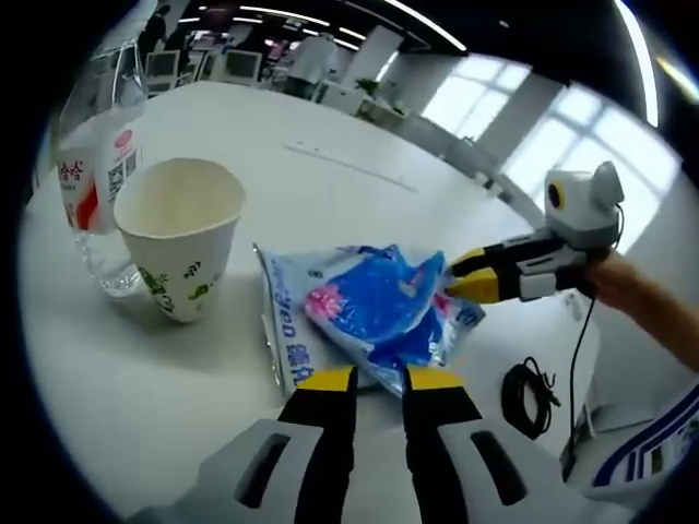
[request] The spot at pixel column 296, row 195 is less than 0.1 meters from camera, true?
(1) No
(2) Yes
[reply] (1)
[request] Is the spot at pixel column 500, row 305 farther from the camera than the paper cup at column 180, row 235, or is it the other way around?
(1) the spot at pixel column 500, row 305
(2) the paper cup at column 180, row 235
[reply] (1)
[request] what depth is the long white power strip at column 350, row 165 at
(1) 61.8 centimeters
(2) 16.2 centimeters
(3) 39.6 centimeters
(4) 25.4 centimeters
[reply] (3)
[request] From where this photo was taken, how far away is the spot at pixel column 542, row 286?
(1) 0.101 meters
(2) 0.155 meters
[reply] (2)
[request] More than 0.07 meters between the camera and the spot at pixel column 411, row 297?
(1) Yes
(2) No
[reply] (1)
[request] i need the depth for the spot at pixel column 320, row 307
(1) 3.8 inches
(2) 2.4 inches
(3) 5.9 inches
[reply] (3)
